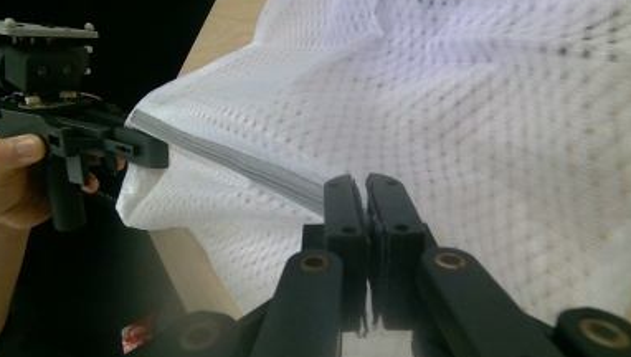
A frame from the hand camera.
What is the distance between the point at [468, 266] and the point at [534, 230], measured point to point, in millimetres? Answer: 69
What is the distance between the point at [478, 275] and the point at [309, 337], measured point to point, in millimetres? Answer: 32
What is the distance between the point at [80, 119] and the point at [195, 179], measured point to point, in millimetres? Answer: 97
